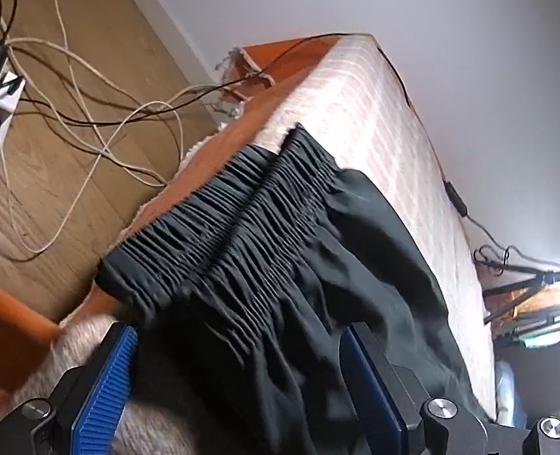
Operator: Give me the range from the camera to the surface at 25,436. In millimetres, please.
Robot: Somewhere near 57 mm.
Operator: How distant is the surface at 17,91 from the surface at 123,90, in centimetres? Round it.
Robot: About 26 cm, straight-line.
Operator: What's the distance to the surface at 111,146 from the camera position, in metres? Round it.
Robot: About 0.54 m.
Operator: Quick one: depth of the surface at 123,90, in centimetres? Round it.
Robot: Around 58 cm.
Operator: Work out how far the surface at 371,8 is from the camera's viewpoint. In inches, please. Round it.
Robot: I'd estimate 21 in.
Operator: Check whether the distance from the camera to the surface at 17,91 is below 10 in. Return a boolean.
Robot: False
